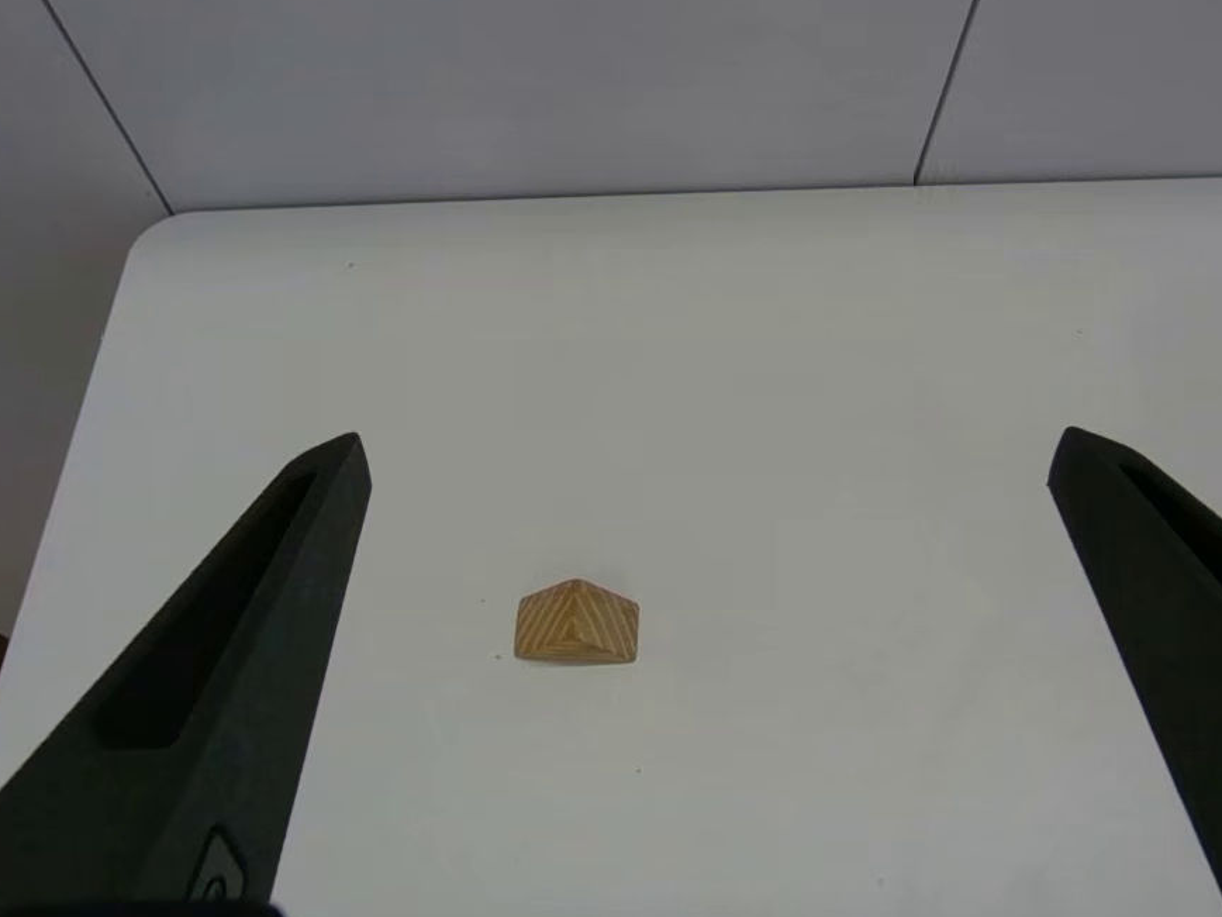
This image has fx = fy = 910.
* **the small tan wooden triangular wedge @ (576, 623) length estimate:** 4.9 cm
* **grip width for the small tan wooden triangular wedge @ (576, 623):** 3.3 cm
